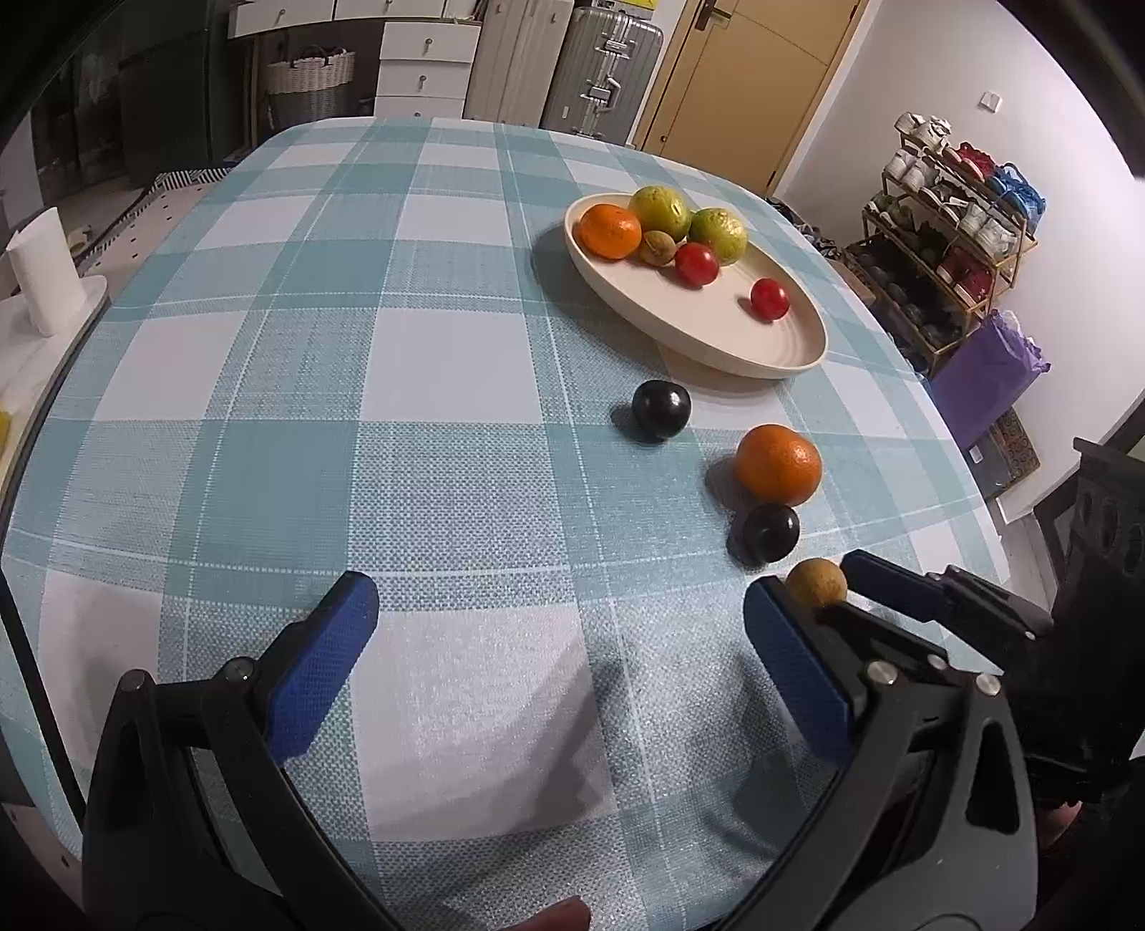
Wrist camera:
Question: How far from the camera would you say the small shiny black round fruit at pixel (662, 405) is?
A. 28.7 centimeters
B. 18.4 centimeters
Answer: B. 18.4 centimeters

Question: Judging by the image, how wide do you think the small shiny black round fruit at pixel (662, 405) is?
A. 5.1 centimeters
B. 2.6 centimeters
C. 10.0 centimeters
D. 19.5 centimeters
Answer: B. 2.6 centimeters

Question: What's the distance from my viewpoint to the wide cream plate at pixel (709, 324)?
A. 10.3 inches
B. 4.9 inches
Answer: A. 10.3 inches

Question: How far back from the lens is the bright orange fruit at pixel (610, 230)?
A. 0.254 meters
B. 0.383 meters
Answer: A. 0.254 meters

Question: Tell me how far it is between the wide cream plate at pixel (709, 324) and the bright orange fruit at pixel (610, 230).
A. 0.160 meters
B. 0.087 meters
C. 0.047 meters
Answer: B. 0.087 meters

